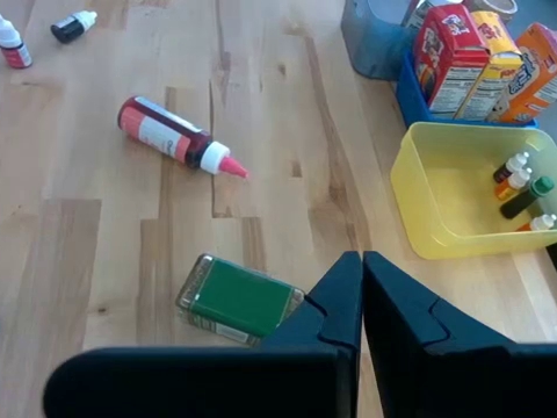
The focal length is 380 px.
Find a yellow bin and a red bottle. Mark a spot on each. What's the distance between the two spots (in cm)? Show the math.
Yellow bin: at (453, 155), depth ≈ 42.2 cm
Red bottle: at (158, 128), depth ≈ 32.3 cm
Gap in the image plane ≈ 28.4 cm
Depth gap = 42.2 − 32.3 = 9.9 cm
Distance = √(gap in the image plane² + depth gap²) = √(28.4² + 9.9²) = 30.1 cm
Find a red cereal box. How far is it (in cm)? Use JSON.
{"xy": [453, 53], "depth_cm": 35.2}
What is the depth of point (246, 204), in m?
0.347
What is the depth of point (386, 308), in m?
0.077
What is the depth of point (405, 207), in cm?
37.6
